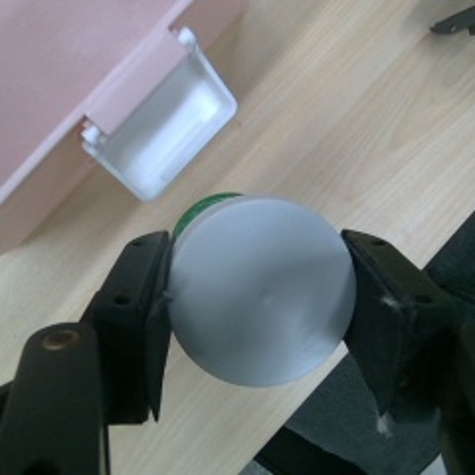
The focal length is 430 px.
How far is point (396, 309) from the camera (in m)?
0.074
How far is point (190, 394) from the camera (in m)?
0.262
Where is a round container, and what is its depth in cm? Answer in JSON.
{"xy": [262, 287], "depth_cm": 9.0}
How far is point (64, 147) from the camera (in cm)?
12.4
